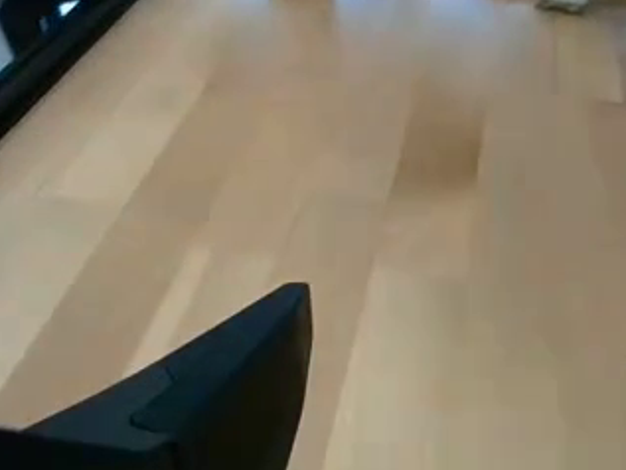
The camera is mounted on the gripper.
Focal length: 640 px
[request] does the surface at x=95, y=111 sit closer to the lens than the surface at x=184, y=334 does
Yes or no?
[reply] no
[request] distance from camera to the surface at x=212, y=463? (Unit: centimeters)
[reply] 7.0 centimeters
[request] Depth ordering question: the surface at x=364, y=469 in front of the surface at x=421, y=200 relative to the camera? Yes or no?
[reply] yes
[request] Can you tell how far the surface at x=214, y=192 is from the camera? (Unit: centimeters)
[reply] 37.0 centimeters
